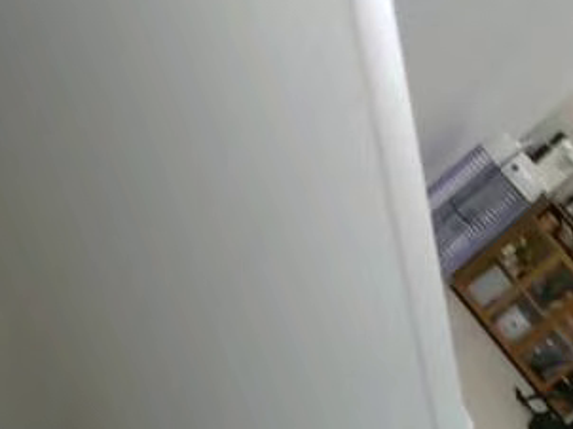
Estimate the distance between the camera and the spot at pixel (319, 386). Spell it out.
six centimetres
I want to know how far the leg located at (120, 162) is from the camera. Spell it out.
six centimetres
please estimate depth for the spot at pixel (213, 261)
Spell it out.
six centimetres
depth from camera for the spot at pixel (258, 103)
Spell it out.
six centimetres
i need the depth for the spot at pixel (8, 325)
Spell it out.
six centimetres
